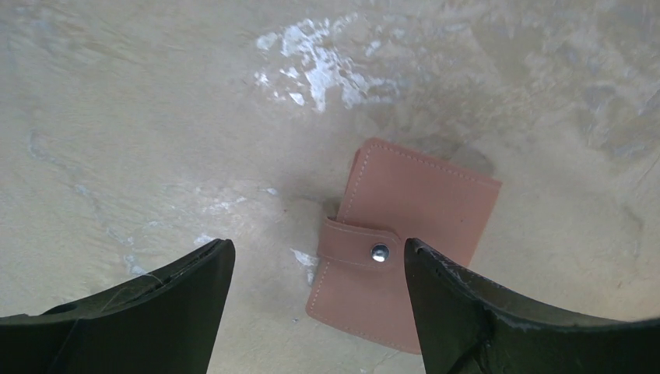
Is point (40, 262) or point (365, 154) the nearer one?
point (365, 154)

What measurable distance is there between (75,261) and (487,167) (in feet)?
0.82

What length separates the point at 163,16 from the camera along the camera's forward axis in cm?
17.3

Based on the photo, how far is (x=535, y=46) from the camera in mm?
166

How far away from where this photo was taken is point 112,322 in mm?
66

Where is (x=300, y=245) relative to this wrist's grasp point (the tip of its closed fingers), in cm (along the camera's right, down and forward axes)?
(-1.3, 0.7, 4.6)

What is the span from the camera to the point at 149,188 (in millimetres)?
192

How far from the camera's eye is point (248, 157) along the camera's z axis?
18.5 cm

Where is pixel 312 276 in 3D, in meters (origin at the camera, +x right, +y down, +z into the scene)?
(-0.013, 0.051, 0.198)

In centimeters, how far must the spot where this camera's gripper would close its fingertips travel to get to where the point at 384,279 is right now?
5.4

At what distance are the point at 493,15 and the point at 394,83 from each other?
0.06 m

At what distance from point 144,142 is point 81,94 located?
4.2cm

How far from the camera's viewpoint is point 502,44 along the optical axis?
6.56 inches

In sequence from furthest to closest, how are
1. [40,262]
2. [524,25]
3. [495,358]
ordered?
[40,262]
[524,25]
[495,358]

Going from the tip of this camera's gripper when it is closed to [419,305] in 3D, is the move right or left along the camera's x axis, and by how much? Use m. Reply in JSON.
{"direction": "right", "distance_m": 0.039}

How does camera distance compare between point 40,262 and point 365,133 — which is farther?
point 40,262

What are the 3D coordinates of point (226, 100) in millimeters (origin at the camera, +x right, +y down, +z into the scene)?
(-58, -48, 180)

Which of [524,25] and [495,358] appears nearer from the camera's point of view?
[495,358]

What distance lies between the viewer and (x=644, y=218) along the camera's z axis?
181mm

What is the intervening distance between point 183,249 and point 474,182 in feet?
0.55

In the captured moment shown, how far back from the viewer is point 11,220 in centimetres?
20.1

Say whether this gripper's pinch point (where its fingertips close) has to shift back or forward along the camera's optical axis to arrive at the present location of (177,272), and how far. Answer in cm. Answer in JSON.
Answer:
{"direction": "back", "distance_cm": 5.0}

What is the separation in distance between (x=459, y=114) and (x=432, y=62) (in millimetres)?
30

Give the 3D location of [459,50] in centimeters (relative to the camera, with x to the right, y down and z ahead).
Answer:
(6.3, -7.1, 16.8)

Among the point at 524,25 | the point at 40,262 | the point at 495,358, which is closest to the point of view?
the point at 495,358

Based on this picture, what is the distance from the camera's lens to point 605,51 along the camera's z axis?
165 millimetres
